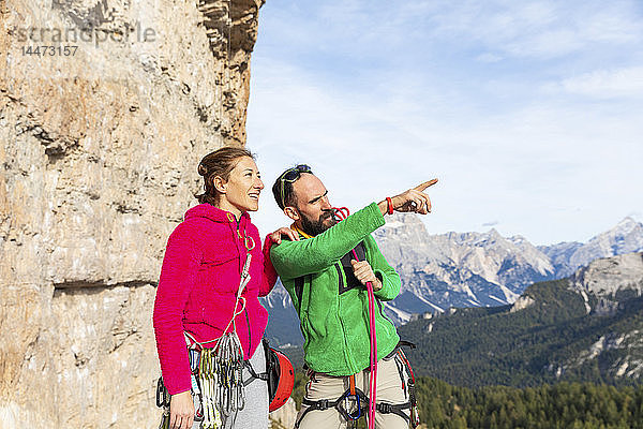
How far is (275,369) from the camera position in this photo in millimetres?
3697

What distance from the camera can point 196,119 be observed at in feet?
27.2

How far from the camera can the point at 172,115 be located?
24.2ft

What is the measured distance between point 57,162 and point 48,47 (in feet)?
3.61

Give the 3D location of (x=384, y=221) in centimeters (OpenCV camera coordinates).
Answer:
(43, 5, 353)

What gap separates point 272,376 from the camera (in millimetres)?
3689

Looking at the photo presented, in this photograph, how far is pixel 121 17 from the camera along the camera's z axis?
6.31 meters

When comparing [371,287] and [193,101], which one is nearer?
[371,287]

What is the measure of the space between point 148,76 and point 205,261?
4536 mm

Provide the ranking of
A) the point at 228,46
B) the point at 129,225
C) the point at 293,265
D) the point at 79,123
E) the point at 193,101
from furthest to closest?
the point at 228,46, the point at 193,101, the point at 129,225, the point at 79,123, the point at 293,265

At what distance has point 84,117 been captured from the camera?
5523 millimetres

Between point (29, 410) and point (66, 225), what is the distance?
5.87 feet

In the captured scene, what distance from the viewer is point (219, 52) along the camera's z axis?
9266 mm

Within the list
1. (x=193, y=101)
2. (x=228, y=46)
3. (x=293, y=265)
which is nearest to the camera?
(x=293, y=265)

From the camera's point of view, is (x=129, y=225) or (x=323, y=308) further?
(x=129, y=225)

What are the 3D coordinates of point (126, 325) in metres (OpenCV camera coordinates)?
(-2.47, 1.41, 6.59)

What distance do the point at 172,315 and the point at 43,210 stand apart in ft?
9.36

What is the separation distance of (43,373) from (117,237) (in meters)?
1.95

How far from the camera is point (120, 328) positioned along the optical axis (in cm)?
646

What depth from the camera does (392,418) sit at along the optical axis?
152 inches

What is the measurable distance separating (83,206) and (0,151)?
1.38 metres

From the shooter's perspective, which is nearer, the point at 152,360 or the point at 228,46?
the point at 152,360

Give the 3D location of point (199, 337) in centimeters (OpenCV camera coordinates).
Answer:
(-74, 74, 314)
